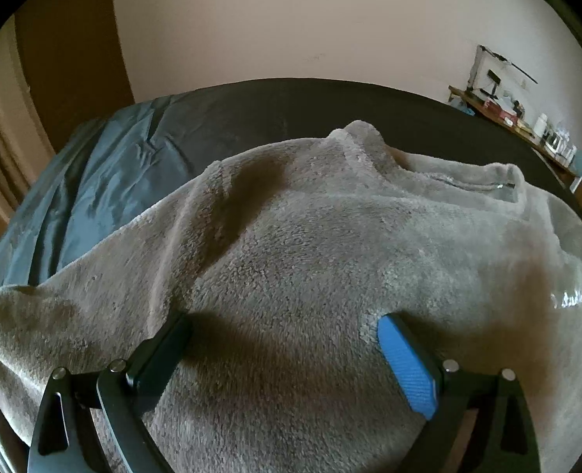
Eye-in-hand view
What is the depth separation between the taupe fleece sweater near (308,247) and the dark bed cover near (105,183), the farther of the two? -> 7.5 centimeters
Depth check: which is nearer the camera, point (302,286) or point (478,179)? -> Point (302,286)
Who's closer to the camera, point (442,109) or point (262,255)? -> Point (262,255)
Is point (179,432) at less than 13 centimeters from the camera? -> Yes
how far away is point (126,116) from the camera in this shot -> 31.0 centimeters
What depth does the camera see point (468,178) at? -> 16.9 centimeters
